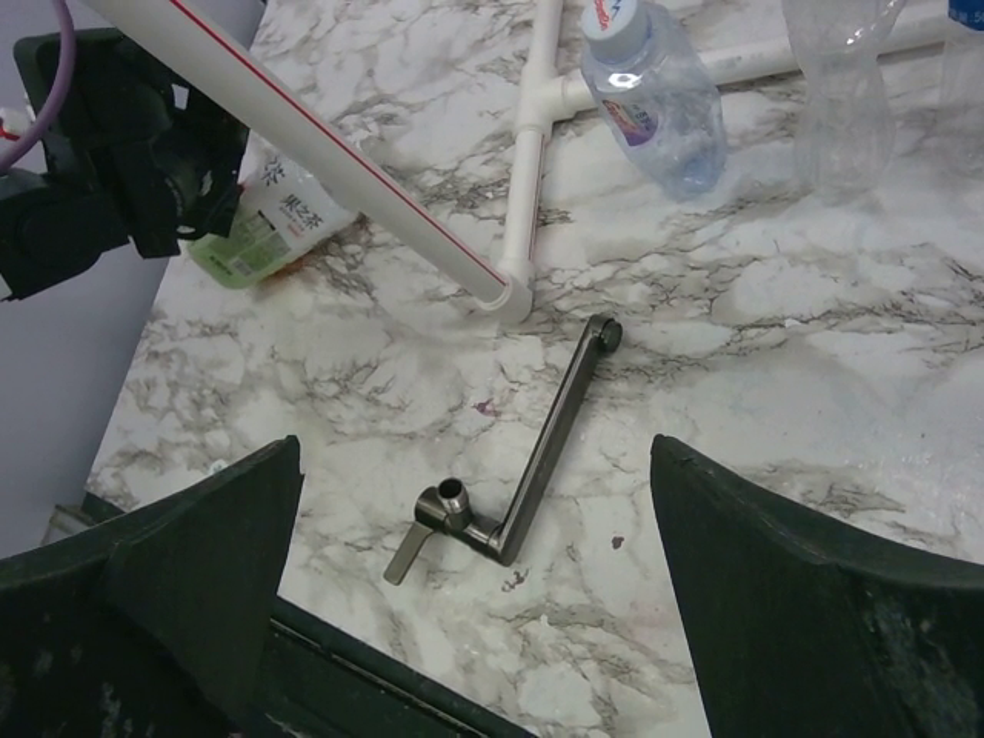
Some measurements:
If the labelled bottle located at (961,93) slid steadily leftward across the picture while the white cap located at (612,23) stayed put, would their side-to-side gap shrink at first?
yes

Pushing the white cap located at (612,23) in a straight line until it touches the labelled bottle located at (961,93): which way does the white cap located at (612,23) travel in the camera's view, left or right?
right

